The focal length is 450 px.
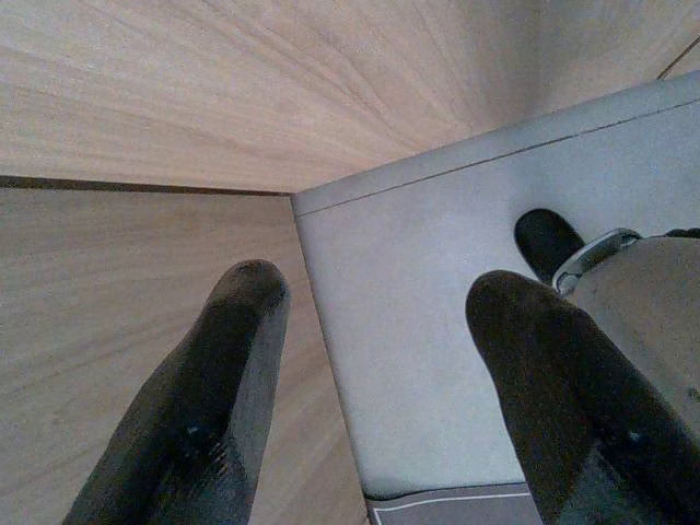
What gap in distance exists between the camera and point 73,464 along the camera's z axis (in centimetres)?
32.2

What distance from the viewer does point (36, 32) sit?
168mm

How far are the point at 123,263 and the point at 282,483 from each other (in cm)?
33.5

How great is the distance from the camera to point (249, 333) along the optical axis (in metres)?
0.07

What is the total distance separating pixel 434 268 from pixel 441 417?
0.775ft

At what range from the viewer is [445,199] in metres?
0.65

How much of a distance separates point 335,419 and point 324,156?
43.2 centimetres

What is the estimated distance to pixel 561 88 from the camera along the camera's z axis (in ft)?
1.50

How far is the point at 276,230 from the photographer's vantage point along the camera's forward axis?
663 mm

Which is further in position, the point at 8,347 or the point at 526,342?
the point at 8,347

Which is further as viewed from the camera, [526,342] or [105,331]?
[105,331]

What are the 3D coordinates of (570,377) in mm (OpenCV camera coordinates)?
(31, 17, 64)

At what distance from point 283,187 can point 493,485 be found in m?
0.55

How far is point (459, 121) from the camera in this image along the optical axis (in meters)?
0.49

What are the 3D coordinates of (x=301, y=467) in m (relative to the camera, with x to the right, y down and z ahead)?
(-0.070, 0.276, 0.596)

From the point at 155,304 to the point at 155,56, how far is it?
269 millimetres

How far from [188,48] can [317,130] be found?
0.19m

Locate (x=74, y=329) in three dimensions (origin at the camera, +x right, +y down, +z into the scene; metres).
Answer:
(-0.216, 0.052, 0.342)

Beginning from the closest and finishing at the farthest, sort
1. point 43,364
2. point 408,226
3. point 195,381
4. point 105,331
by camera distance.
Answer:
point 195,381
point 43,364
point 105,331
point 408,226

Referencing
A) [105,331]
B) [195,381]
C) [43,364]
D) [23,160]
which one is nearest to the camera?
[195,381]

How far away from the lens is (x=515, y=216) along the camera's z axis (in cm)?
61.7

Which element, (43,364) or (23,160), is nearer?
(23,160)

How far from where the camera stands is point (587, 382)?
63 mm
